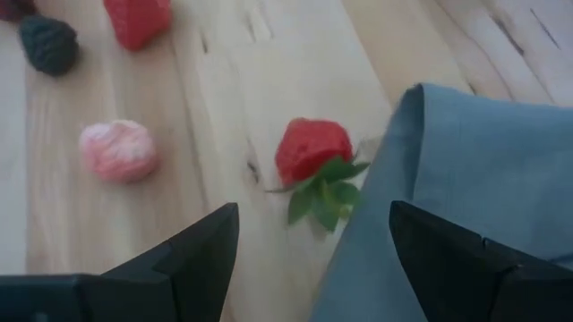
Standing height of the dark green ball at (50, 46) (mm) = 20
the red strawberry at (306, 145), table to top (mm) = 29
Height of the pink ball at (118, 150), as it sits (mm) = 24
